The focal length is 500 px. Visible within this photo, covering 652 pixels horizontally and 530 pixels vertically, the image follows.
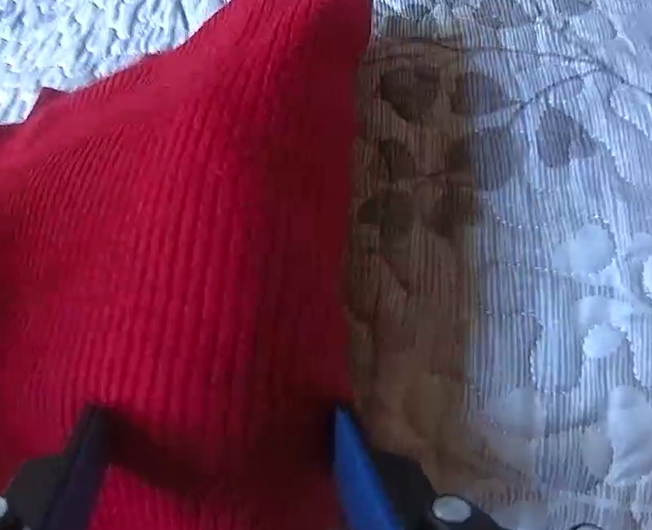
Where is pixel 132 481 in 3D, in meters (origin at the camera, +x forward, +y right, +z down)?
(0.106, -0.045, 0.053)

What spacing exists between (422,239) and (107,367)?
0.105 metres

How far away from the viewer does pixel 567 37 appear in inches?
6.56

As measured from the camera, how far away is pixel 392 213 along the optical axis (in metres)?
0.169

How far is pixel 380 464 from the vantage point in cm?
9.3

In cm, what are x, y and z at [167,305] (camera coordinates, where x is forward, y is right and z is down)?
(11.1, -3.6, 0.9)

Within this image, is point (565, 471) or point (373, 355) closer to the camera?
point (565, 471)

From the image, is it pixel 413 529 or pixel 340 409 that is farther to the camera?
pixel 340 409

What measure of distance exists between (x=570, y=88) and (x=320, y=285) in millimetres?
120

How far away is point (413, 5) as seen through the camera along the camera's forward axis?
0.656 ft

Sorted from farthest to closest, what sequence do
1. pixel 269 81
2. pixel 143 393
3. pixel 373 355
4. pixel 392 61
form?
pixel 392 61
pixel 373 355
pixel 269 81
pixel 143 393

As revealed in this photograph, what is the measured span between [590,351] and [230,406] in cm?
10.3

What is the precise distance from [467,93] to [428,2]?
57 mm

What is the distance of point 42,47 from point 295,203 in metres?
0.278

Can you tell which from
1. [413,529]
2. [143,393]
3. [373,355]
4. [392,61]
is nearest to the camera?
[413,529]

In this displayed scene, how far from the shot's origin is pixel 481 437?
13.8cm

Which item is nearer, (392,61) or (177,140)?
(177,140)

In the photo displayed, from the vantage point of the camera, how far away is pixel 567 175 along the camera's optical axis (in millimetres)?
150

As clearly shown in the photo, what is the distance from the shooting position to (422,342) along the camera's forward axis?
15.4 cm

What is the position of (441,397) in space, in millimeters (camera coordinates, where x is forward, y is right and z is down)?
(147, 37, 40)

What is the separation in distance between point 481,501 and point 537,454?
0.022m

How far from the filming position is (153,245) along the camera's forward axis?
0.378ft

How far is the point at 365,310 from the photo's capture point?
16.3 cm
